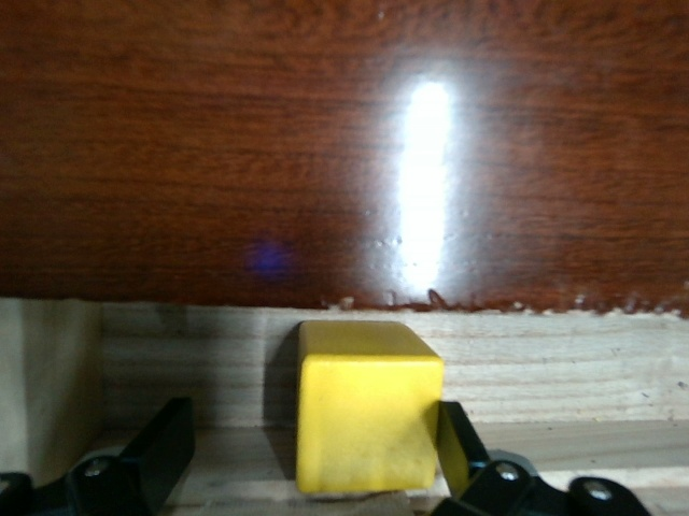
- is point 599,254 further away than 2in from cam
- yes
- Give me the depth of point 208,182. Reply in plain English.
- 3.6in, roughly.
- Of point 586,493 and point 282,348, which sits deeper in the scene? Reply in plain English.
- Point 282,348.
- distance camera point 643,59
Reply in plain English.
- Approximately 4.0in.
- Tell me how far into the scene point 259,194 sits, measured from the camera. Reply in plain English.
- Looks like 3.7in.
